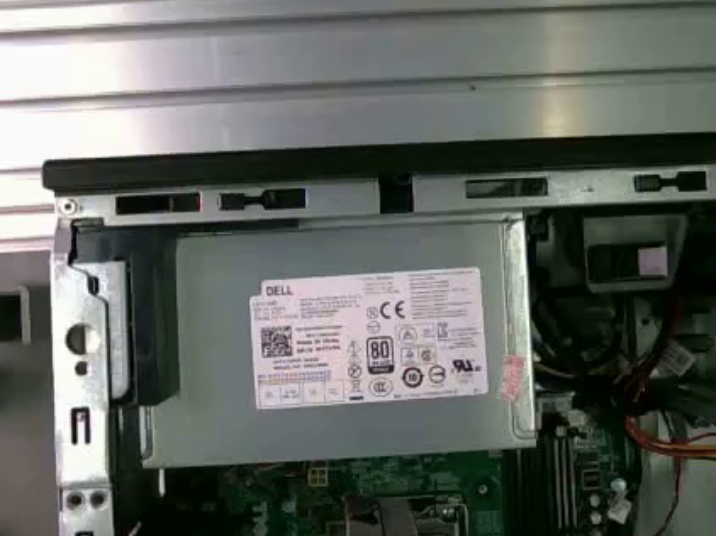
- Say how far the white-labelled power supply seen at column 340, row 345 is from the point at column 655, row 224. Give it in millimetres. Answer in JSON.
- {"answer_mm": 115}
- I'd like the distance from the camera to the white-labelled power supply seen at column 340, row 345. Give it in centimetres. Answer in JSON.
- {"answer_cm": 22.2}
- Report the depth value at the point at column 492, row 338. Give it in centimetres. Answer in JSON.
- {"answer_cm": 22.5}
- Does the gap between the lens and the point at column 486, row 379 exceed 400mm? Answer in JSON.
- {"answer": false}
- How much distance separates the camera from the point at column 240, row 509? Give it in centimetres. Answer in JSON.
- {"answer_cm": 35.7}
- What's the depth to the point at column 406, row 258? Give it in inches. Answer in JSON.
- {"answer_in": 8.8}
